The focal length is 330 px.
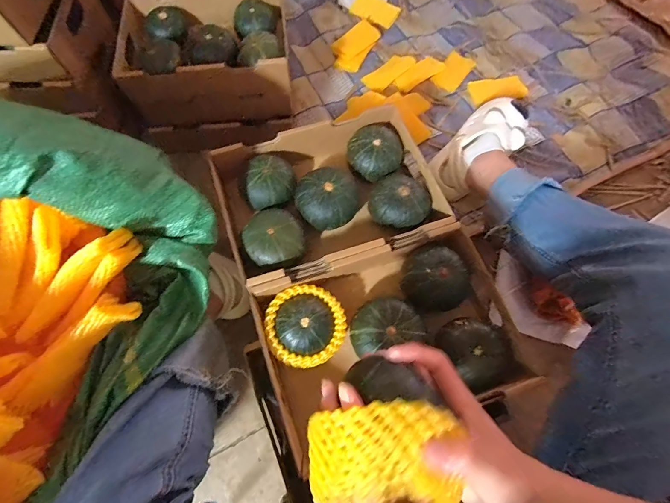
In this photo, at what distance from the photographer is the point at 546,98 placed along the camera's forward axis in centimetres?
80.4

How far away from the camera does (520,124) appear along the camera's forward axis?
0.678 meters

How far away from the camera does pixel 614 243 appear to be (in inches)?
16.73

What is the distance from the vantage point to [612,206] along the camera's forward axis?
2.456 feet

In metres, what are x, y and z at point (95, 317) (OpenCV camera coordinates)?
(-0.234, 0.064, 0.310)

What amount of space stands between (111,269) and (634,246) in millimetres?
588

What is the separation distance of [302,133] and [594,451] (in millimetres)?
531

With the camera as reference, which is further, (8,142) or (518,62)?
(518,62)

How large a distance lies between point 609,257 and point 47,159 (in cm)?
59.8

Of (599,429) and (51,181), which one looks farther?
(599,429)

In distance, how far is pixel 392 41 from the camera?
0.881 metres

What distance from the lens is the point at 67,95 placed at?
1.869ft

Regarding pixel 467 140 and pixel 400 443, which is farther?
pixel 467 140

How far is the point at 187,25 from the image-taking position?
64.4cm

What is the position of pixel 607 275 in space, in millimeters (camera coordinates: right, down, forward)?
(322, 29, 416)

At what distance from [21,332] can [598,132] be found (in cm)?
105.2

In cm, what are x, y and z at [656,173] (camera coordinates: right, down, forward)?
(70.0, -17.2, 77.0)

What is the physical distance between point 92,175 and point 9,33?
0.401 metres

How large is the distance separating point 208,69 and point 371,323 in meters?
0.505

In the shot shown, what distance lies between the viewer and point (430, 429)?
0.226 meters

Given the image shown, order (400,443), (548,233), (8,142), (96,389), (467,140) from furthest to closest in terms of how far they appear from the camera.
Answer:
(467,140) > (548,233) > (96,389) > (8,142) > (400,443)

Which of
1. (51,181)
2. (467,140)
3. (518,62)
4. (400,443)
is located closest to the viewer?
(400,443)

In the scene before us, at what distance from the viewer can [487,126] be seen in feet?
2.177
